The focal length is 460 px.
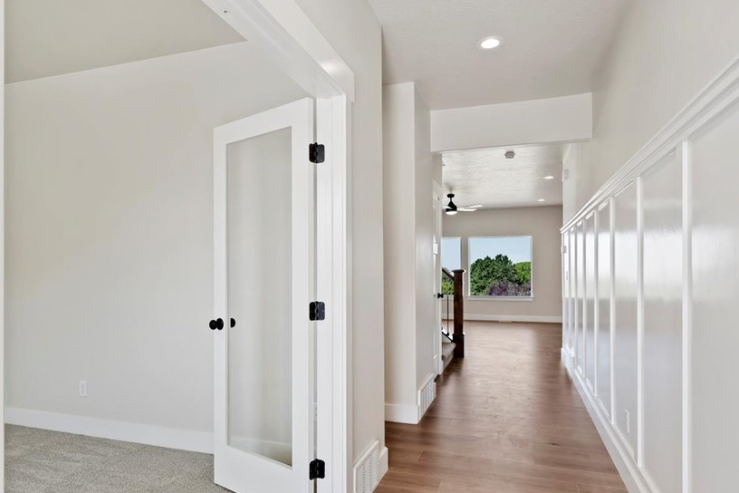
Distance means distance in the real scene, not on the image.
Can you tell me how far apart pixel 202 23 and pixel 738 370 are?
122 inches

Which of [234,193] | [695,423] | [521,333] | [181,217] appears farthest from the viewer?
[521,333]

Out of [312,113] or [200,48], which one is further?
[200,48]

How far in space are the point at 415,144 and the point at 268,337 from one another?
7.09 feet

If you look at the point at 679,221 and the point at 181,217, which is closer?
the point at 679,221

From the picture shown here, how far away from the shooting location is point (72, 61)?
3.33 m

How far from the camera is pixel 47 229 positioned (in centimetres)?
347

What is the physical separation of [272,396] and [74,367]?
191 centimetres

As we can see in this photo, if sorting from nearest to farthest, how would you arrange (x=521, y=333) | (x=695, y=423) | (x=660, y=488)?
1. (x=695, y=423)
2. (x=660, y=488)
3. (x=521, y=333)

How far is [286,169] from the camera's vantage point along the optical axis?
235cm

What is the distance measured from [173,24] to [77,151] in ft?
4.29

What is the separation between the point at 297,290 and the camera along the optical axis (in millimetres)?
2187

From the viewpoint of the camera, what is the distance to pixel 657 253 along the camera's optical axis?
6.68 ft

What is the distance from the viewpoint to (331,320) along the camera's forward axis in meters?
2.12

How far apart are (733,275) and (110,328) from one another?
11.6 feet

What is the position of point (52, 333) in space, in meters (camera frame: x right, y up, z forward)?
(-2.39, -0.66, 3.40)

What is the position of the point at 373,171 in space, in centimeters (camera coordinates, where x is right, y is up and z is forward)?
(2, 42, 265)

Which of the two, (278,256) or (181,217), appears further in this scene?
(181,217)

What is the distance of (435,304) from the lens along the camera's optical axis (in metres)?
4.95

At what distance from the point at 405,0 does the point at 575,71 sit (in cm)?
173

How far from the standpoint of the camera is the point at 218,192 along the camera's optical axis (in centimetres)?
260

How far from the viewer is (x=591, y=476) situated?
269 centimetres

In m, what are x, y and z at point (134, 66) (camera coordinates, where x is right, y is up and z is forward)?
(-1.71, 1.30, 3.38)
